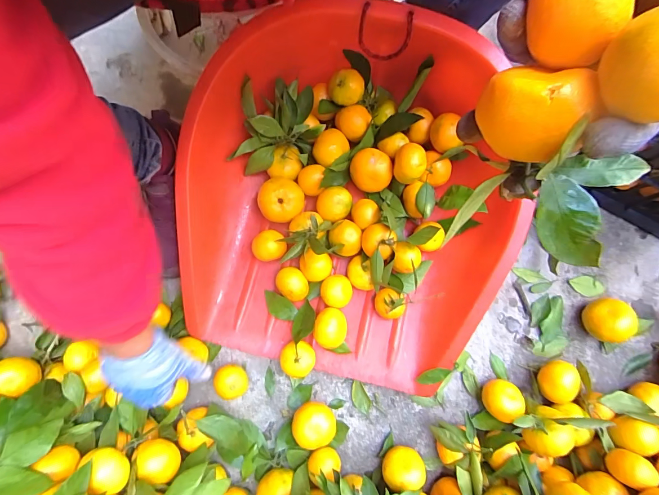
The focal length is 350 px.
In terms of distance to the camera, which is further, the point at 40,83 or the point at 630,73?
the point at 40,83

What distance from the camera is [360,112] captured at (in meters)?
0.539

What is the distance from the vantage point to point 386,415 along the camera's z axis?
52.8 centimetres

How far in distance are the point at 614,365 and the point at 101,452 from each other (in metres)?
0.735

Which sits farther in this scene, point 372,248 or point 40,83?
point 372,248

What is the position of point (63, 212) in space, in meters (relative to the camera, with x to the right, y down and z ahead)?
(-0.188, -0.024, 0.246)

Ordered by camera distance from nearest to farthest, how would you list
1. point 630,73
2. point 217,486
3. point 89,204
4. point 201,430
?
point 630,73 < point 89,204 < point 217,486 < point 201,430

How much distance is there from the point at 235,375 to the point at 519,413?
405 millimetres

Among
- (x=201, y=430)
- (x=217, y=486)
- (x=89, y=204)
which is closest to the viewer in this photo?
(x=89, y=204)

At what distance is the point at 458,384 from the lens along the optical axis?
1.763ft

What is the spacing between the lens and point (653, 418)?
0.495 meters

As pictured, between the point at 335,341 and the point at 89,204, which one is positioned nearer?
the point at 89,204

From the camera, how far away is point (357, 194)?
0.578 m

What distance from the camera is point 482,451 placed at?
1.584 ft

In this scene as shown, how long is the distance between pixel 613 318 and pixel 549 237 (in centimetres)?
41.6

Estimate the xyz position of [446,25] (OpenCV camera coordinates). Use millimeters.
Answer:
(142, -268, 421)

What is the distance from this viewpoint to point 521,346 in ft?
1.803

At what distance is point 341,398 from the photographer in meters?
0.531

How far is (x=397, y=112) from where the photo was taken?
54.8cm

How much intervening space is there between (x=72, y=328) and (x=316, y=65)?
18.30 inches

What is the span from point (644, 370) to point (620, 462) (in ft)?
0.551

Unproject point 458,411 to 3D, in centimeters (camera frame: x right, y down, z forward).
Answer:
(19.8, 25.1, 53.5)

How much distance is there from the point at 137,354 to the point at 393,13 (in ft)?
1.603
